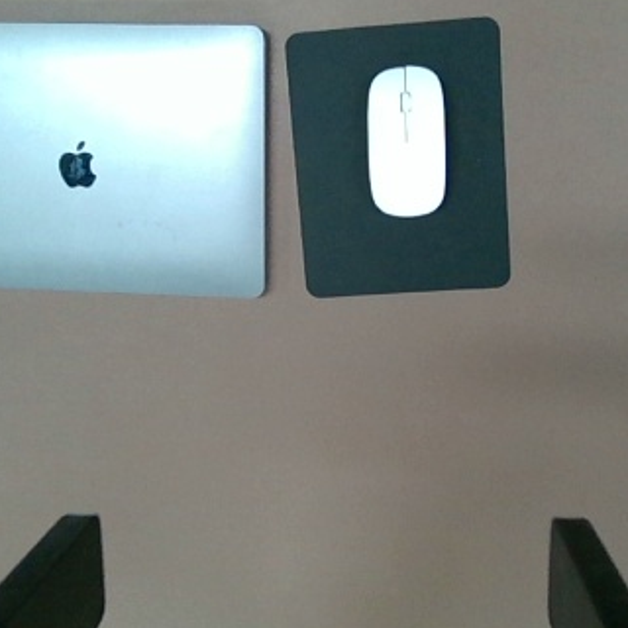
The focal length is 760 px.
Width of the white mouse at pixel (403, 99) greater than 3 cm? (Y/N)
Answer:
Y
